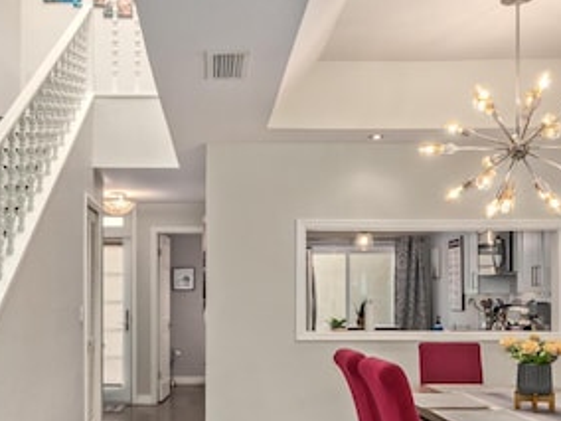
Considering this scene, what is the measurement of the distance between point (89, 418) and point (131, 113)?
2.76 metres

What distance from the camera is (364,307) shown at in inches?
223

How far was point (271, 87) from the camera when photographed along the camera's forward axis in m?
4.19

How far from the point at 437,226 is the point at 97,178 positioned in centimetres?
306

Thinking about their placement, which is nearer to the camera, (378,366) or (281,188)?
(378,366)

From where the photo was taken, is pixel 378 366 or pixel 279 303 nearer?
pixel 378 366

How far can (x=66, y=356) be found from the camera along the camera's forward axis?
5044mm

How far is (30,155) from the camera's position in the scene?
169 inches

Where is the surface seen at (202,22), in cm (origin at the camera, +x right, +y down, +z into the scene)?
(-35, -80, 324)

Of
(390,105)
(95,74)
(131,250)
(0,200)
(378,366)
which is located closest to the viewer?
(378,366)

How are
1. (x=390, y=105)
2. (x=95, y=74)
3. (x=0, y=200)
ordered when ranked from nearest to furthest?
(x=0, y=200), (x=390, y=105), (x=95, y=74)

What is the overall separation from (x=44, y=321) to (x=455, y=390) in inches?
98.8

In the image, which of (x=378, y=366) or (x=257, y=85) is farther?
(x=257, y=85)

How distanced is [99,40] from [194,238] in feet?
17.5

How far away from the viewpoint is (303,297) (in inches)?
217

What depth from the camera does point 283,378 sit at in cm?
544

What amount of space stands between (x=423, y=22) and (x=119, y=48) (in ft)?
9.53

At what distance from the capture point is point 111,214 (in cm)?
767

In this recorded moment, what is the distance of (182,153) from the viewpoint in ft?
19.2

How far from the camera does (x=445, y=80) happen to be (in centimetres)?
541

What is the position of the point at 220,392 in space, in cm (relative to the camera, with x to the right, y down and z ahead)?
(-46, 137, 537)

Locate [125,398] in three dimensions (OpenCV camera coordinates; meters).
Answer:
(-1.92, 2.33, 8.69)

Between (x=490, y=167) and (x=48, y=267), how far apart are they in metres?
2.75
